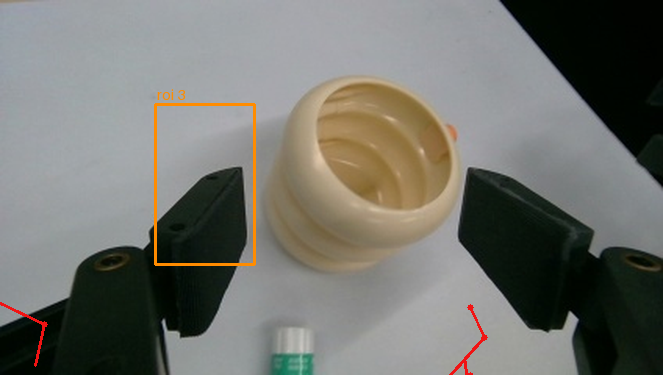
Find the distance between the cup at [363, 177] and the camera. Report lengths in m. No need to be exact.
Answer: 0.26 m.
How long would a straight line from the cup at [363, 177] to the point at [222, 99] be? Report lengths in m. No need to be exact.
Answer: 0.13 m.
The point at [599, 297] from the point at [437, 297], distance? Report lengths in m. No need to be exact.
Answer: 0.21 m.
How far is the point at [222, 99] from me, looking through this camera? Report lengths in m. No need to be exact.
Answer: 0.27 m.
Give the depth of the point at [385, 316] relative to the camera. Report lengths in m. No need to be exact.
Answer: 0.24 m.
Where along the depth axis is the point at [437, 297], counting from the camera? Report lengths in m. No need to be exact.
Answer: 0.26 m.
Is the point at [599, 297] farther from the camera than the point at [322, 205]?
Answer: No.
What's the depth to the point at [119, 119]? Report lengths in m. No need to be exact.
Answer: 0.24 m.
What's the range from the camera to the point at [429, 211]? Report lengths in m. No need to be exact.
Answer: 0.17 m.
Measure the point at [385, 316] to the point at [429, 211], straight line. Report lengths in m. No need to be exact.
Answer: 0.11 m.
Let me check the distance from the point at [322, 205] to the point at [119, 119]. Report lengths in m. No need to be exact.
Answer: 0.18 m.
